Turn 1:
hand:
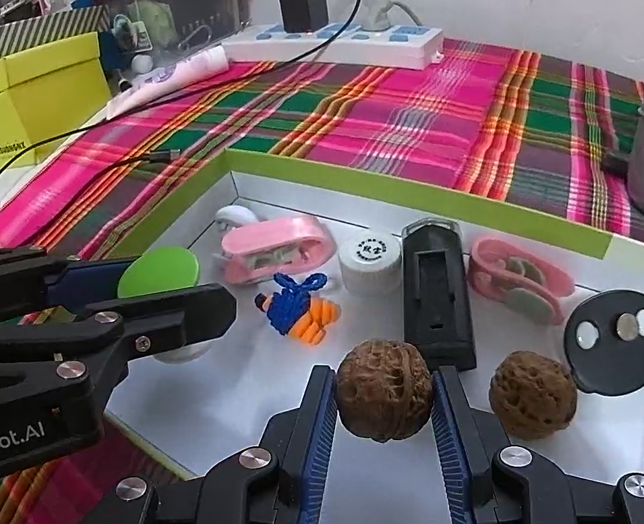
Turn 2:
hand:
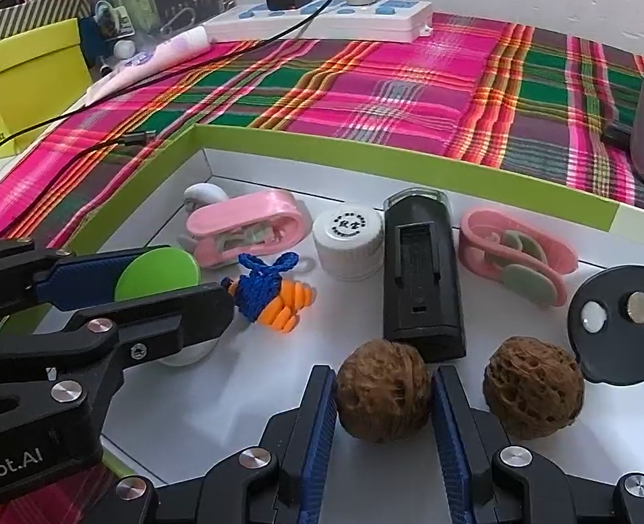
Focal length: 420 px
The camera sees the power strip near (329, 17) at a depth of 0.348 meters.
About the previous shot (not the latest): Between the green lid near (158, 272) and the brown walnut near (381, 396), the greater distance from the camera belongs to the green lid.
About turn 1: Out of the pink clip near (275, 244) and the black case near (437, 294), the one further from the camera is the pink clip.
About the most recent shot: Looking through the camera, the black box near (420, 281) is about 0.131 meters away.
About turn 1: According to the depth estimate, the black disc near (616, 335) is 0.123 meters from the camera.
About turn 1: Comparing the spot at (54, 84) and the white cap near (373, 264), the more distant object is the spot at (54, 84).
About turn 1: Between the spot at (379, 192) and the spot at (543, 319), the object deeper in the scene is the spot at (379, 192).
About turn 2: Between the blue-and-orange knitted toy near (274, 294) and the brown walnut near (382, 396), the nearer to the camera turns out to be the brown walnut.
